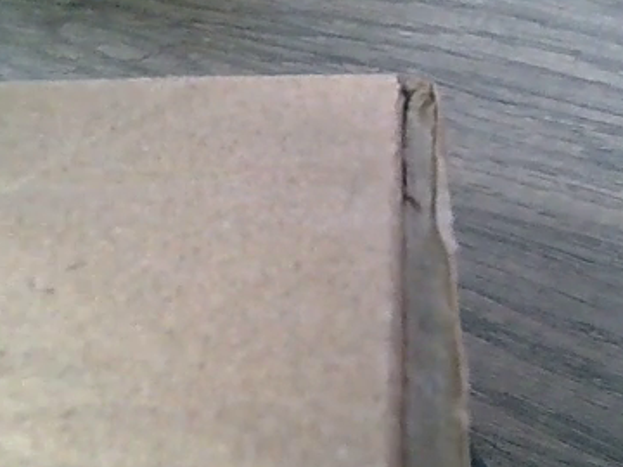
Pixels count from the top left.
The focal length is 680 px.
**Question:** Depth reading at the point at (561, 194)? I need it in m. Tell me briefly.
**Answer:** Estimated at 0.156 m.

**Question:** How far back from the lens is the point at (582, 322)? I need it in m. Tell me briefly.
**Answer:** It's roughly 0.137 m from the lens.

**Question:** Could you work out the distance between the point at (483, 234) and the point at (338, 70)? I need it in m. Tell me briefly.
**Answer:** Roughly 0.076 m in a straight line.

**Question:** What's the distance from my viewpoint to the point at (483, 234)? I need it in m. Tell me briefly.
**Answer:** Close to 0.156 m.

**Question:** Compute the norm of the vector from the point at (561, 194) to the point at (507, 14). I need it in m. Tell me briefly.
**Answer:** It comes to 0.070 m.

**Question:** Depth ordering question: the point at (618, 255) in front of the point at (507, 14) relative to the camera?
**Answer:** yes

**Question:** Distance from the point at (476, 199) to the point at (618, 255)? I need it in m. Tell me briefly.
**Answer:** It's about 0.037 m.

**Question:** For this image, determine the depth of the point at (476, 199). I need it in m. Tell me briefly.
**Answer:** It's 0.163 m away.

